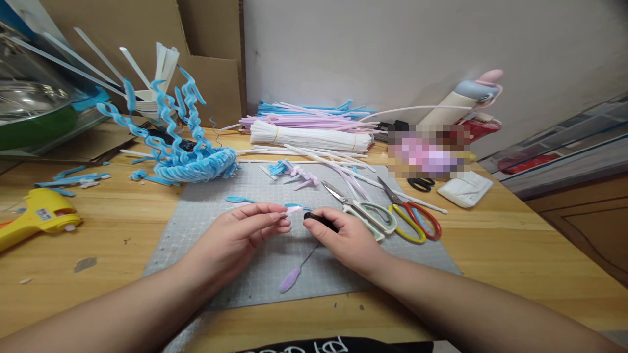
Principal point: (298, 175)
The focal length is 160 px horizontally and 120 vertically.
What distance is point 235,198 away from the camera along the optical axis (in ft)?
0.92

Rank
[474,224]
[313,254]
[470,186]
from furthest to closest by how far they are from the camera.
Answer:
1. [470,186]
2. [474,224]
3. [313,254]

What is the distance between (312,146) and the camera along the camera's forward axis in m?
0.39

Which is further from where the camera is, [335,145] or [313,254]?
[335,145]

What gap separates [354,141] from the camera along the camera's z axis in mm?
387

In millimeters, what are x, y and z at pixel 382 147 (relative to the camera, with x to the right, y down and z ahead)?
(253, -113, 467)

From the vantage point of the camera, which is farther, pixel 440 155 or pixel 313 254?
pixel 440 155

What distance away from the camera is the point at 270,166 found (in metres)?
0.34

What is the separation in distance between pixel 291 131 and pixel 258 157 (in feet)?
0.39

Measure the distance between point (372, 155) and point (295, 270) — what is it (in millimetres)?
403

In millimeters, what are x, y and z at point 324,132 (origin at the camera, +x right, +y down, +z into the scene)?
(67, -144, 387)

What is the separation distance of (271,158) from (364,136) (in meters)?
0.24

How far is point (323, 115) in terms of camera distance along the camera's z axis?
440 mm

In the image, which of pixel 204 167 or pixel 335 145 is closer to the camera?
pixel 204 167

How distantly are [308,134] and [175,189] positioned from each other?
31.6cm

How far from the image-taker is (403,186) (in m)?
0.38

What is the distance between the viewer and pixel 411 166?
1.357 feet

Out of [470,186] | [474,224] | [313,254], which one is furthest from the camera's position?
[470,186]

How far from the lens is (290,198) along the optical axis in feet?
0.98

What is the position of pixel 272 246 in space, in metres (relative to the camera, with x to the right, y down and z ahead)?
(-0.038, 0.141, 0.235)

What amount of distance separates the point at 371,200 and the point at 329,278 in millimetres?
193

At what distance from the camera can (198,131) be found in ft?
0.81

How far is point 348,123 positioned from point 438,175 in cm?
28.4
